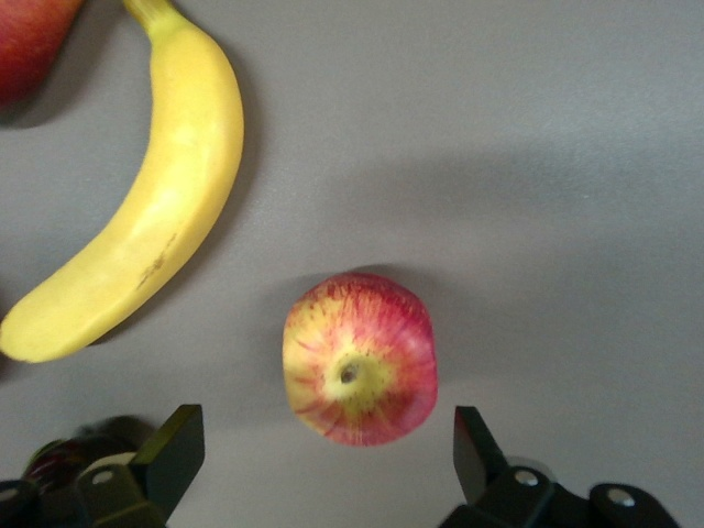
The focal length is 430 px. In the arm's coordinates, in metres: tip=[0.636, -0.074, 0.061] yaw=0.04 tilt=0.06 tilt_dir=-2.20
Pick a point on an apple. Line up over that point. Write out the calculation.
Apple: at (360, 358)
Spot straight below the gripper: (330, 422)
Gap right in the image ≈ 0.012 m
Gap up in the image ≈ 0.027 m
Image right, in the arm's axes = (cos(yaw), sin(yaw)) = (cos(0.04), sin(0.04)) = (0.999, 0.040)
Image up, in the arm's axes = (-sin(yaw), cos(yaw)) = (-0.040, 0.999)
Move = gap right × image right + gap up × image up = 0.012 × (0.999, 0.040) + 0.027 × (-0.040, 0.999) = (0.011, 0.027) m
New position = tip + move = (0.636, -0.074) + (0.011, 0.027) = (0.647, -0.047) m
Length of the move = √(0.011² + 0.027²) = 0.029 m
Already lined up (within 0.02 m)? 0.029 ≥ 0.02, so no
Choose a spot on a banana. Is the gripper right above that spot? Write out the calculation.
Banana: at (143, 209)
Spot straight below the gripper: (330, 422)
Gap right in the image ≈ -0.080 m
Gap up in the image ≈ 0.086 m
Image right, in the arm's axes = (cos(yaw), sin(yaw)) = (cos(0.04), sin(0.04)) = (0.999, 0.040)
Image up, in the arm's axes = (-sin(yaw), cos(yaw)) = (-0.040, 0.999)
Move = gap right × image right + gap up × image up = -0.080 × (0.999, 0.040) + 0.086 × (-0.040, 0.999) = (-0.083, 0.083) m
New position = tip + move = (0.636, -0.074) + (-0.083, 0.083) = (0.553, 0.009) m
Length of the move = √((-0.083)² + 0.083²) = 0.117 m
Lined up (within 0.02 m)? 0.117 ≥ 0.02, so no
